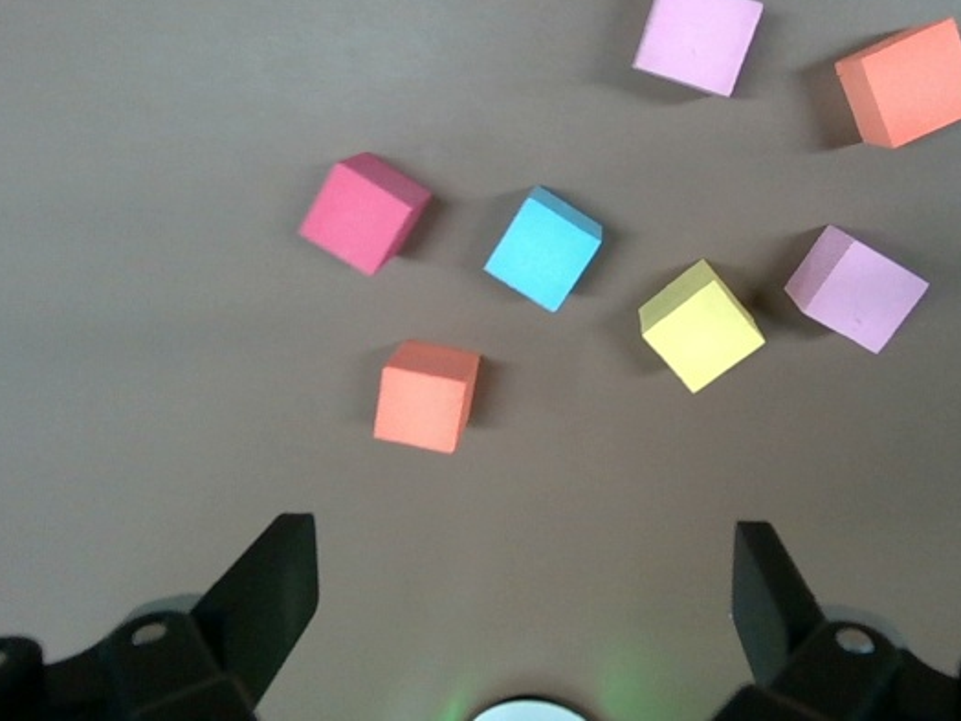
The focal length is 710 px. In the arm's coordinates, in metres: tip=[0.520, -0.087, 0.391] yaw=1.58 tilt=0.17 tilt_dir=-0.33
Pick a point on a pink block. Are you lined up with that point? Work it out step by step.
Pink block: pixel (367, 208)
Spot straight below the gripper: (582, 259)
Gap right in the picture ~ -0.147 m
Gap up in the picture ~ 0.037 m
Picture right, in the arm's axes = (cos(yaw), sin(yaw)) = (cos(1.58), sin(1.58)) = (-0.009, 1.000)
Picture up, in the arm's axes = (-sin(yaw), cos(yaw)) = (-1.000, -0.009)
Move = gap right * picture right + gap up * picture up = -0.147 * (-0.009, 1.000) + 0.037 * (-1.000, -0.009) = (-0.036, -0.147) m
New position = tip + move = (0.520, -0.087) + (-0.036, -0.147) = (0.484, -0.234) m
Distance to move = sqrt((-0.036)**2 + (-0.147)**2) = 0.151 m
Lined up (within 0.02 m)? 0.151 >= 0.02, so no
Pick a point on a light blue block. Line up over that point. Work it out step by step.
Light blue block: pixel (551, 243)
Spot straight below the gripper: (582, 259)
Gap right in the picture ~ -0.022 m
Gap up in the picture ~ 0.011 m
Picture right, in the arm's axes = (cos(yaw), sin(yaw)) = (cos(1.58), sin(1.58)) = (-0.009, 1.000)
Picture up, in the arm's axes = (-sin(yaw), cos(yaw)) = (-1.000, -0.009)
Move = gap right * picture right + gap up * picture up = -0.022 * (-0.009, 1.000) + 0.011 * (-1.000, -0.009) = (-0.011, -0.022) m
New position = tip + move = (0.520, -0.087) + (-0.011, -0.022) = (0.509, -0.109) m
Distance to move = sqrt((-0.011)**2 + (-0.022)**2) = 0.025 m
Lined up before the move (within 0.02 m)? 0.025 >= 0.02, so no
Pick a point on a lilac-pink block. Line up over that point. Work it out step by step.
Lilac-pink block: pixel (848, 285)
Spot straight below the gripper: (582, 259)
Gap right in the picture ~ 0.182 m
Gap up in the picture ~ -0.020 m
Picture right, in the arm's axes = (cos(yaw), sin(yaw)) = (cos(1.58), sin(1.58)) = (-0.009, 1.000)
Picture up, in the arm's axes = (-sin(yaw), cos(yaw)) = (-1.000, -0.009)
Move = gap right * picture right + gap up * picture up = 0.182 * (-0.009, 1.000) + (-0.020) * (-1.000, -0.009) = (0.018, 0.182) m
New position = tip + move = (0.520, -0.087) + (0.018, 0.182) = (0.538, 0.095) m
Distance to move = sqrt(0.018**2 + 0.182**2) = 0.183 m
Lined up before the move (within 0.02 m)? 0.183 >= 0.02, so no
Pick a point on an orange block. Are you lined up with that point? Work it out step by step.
Orange block: pixel (908, 87)
Spot straight below the gripper: (582, 259)
Gap right in the picture ~ 0.209 m
Gap up in the picture ~ 0.110 m
Picture right, in the arm's axes = (cos(yaw), sin(yaw)) = (cos(1.58), sin(1.58)) = (-0.009, 1.000)
Picture up, in the arm's axes = (-sin(yaw), cos(yaw)) = (-1.000, -0.009)
Move = gap right * picture right + gap up * picture up = 0.209 * (-0.009, 1.000) + 0.110 * (-1.000, -0.009) = (-0.112, 0.208) m
New position = tip + move = (0.520, -0.087) + (-0.112, 0.208) = (0.408, 0.121) m
Distance to move = sqrt((-0.112)**2 + 0.208**2) = 0.236 m
Lined up (within 0.02 m)? 0.236 >= 0.02, so no
